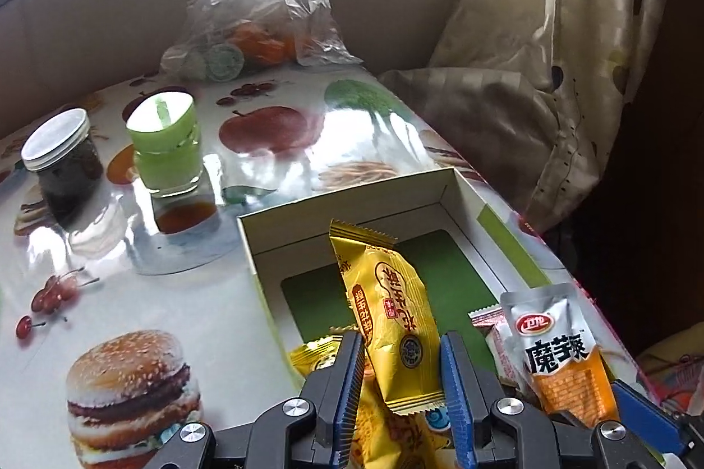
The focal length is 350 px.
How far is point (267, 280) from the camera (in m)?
0.187
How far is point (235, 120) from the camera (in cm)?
28.2
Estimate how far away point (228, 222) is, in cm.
21.2
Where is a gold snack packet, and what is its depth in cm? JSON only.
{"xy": [387, 293], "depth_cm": 11.9}
